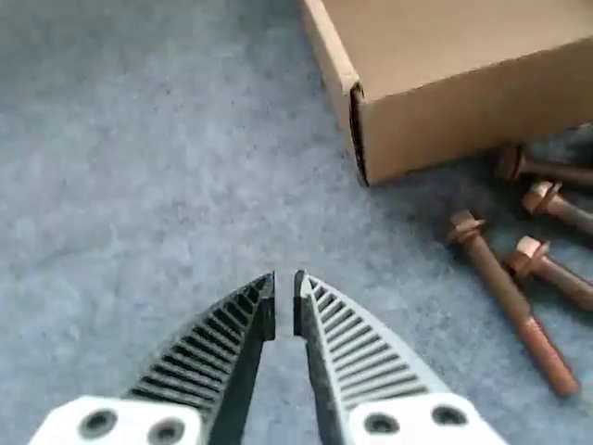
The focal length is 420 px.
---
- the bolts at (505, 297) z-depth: 155mm
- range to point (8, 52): 316mm
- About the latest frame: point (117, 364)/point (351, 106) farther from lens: point (117, 364)
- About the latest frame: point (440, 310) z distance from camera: 166mm
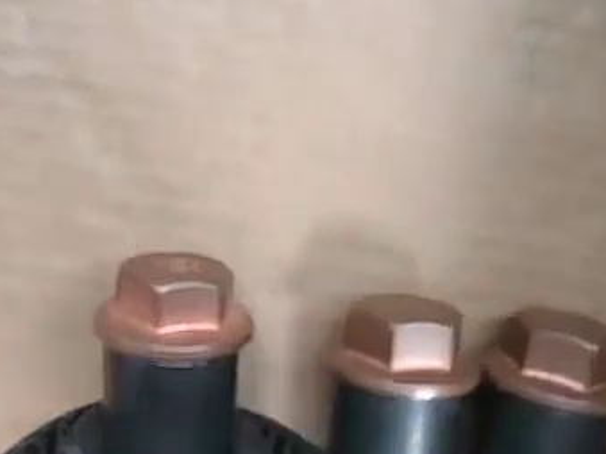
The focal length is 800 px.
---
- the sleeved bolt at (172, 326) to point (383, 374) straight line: 31mm
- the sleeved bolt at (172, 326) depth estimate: 101mm
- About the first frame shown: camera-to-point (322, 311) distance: 109mm
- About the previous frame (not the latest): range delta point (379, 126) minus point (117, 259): -48mm
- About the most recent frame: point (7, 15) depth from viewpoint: 119mm
